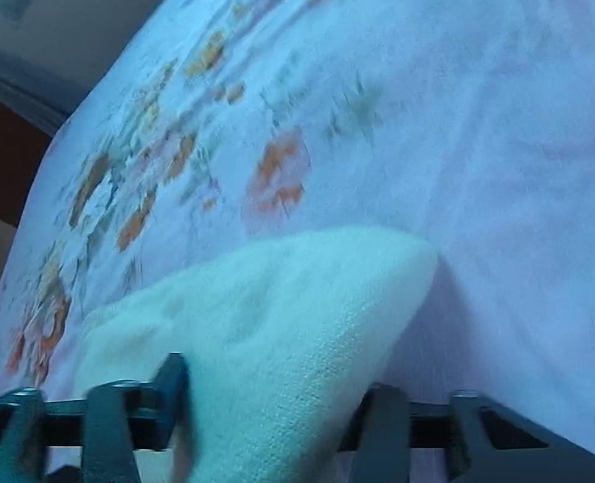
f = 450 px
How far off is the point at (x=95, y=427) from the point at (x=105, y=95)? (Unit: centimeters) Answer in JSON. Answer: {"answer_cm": 99.2}
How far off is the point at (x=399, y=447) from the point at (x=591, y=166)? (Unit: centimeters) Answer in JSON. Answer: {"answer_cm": 11.3}
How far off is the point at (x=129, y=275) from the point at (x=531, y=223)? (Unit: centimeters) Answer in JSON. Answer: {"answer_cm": 30.3}
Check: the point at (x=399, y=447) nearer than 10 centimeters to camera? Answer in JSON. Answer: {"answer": true}
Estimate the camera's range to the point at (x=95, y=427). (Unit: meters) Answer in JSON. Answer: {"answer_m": 0.073}
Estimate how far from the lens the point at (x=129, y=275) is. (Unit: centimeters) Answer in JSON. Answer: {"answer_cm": 34.7}
